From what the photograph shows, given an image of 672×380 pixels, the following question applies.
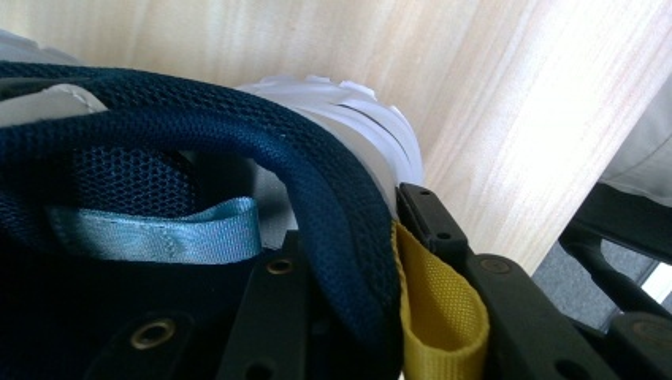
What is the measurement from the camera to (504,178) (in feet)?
0.65

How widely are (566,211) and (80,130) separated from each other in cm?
23.2

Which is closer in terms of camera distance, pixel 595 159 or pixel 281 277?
pixel 281 277

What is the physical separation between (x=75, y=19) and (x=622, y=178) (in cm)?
41.1

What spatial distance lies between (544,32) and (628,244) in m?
0.34

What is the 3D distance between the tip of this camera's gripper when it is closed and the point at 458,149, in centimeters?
10.4

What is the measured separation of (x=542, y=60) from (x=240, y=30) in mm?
157

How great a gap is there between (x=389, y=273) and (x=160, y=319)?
1.75 inches

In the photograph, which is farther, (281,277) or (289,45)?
(289,45)

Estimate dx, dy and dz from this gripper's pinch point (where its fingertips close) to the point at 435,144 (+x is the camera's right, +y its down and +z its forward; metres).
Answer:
(0.046, -0.033, 0.080)

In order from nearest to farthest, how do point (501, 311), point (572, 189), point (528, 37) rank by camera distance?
point (501, 311) < point (528, 37) < point (572, 189)

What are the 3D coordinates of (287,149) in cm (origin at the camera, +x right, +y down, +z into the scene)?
(-1.1, -0.9, 7.5)

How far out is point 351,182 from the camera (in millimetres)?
78

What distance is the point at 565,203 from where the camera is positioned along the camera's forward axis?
0.659 feet

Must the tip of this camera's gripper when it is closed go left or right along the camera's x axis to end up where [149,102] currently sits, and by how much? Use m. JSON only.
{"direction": "left", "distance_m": 0.049}

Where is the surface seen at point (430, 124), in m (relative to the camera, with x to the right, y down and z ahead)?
(0.052, -0.036, 0.189)

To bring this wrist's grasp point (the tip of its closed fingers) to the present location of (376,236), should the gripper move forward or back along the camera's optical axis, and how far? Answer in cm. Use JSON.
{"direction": "back", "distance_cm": 3.8}

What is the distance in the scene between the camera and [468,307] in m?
0.06

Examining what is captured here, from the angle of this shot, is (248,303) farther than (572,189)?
No

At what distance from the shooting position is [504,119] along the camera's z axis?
0.19m

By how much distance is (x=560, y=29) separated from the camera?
0.17 metres

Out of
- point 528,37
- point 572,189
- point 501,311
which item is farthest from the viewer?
point 572,189

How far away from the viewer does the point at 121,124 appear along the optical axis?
72 millimetres

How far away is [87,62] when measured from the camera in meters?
0.18

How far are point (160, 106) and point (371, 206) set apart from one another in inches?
1.98

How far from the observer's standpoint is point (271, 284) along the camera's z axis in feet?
0.23

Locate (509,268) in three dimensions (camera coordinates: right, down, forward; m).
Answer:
(0.037, 0.017, 0.074)
